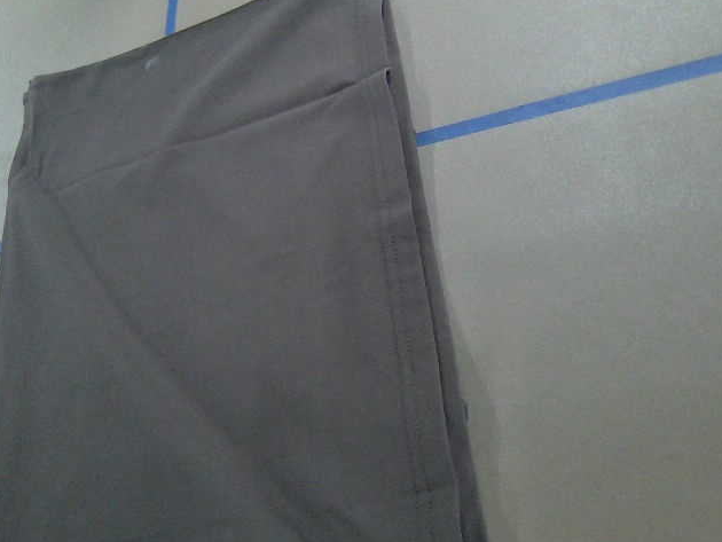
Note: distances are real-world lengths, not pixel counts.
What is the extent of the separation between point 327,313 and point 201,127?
0.190 metres

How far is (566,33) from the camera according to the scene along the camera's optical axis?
0.310 metres

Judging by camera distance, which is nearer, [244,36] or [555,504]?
[555,504]

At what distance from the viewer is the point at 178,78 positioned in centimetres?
42.6

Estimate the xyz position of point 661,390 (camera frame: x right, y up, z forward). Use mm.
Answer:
(134, -53, 235)

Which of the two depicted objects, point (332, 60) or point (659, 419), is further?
point (332, 60)

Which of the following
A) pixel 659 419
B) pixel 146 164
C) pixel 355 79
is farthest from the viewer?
pixel 146 164

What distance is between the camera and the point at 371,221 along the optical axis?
0.316 m

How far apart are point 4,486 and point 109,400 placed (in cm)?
9.6

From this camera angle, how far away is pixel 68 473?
33.7cm

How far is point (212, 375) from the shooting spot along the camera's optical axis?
32.2 cm

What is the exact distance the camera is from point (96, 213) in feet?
1.341

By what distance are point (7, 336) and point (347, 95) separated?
0.310 meters

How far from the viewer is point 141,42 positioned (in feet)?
1.511

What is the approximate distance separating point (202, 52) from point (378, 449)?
0.339m

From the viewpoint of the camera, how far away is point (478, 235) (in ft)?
0.951

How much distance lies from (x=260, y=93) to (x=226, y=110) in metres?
0.030

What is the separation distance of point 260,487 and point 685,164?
27.6 centimetres

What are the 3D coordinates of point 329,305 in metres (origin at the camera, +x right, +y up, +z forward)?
(-0.018, -0.020, 0.309)

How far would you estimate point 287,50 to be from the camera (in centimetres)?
39.2

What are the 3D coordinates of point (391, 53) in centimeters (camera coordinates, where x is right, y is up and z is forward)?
(2.0, 14.6, 35.4)

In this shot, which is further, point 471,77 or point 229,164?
point 229,164

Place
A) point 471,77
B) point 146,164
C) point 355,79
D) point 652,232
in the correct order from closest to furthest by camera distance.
point 652,232 < point 471,77 < point 355,79 < point 146,164
